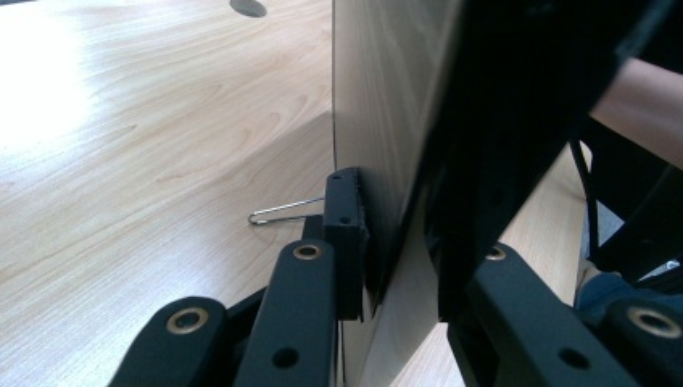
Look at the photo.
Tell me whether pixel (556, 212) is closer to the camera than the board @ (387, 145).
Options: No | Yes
No
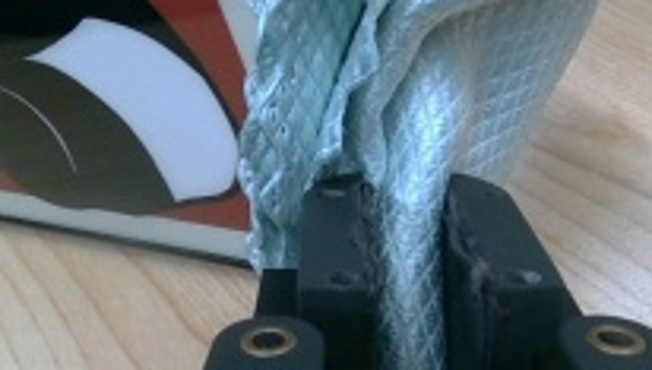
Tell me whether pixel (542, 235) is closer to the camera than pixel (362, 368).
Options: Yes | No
No
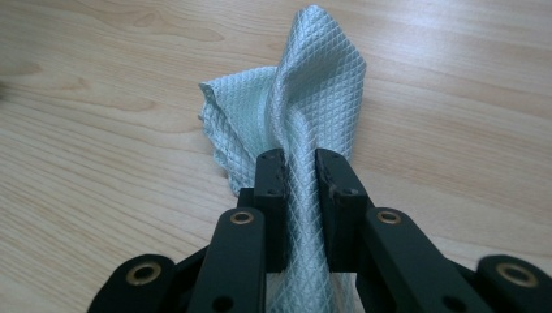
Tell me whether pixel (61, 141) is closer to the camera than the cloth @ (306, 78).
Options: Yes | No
No
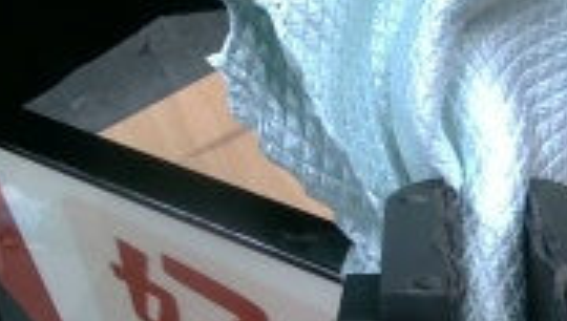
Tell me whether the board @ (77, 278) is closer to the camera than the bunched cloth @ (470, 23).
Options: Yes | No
No
